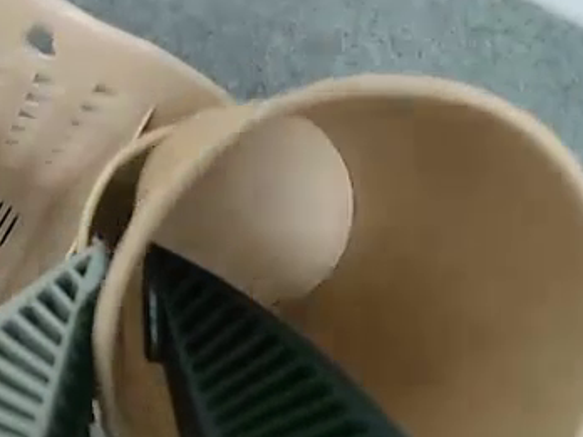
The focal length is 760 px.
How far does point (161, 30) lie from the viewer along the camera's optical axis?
346 mm

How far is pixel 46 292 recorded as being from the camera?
109 millimetres

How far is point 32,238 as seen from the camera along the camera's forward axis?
30.5 cm

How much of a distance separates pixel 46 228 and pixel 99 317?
0.214 metres

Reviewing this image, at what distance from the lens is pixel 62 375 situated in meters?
0.094

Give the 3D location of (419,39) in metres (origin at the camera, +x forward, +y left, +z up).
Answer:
(0.406, -0.066, 0.094)

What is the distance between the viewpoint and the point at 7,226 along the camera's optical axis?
11.90 inches

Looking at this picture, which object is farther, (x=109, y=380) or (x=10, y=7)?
(x=10, y=7)

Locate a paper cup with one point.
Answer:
(417, 275)

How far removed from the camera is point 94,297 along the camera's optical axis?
0.111 meters

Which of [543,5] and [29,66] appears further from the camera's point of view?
[543,5]

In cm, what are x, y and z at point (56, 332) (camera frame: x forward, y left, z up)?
(10.2, 3.2, -1.6)

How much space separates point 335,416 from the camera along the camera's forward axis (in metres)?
0.094

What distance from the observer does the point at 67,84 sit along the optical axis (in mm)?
237

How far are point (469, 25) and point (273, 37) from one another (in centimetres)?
11.4

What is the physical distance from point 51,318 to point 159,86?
0.130 meters

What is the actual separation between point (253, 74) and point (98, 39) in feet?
0.525

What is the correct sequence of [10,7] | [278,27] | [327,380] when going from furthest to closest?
[278,27], [10,7], [327,380]
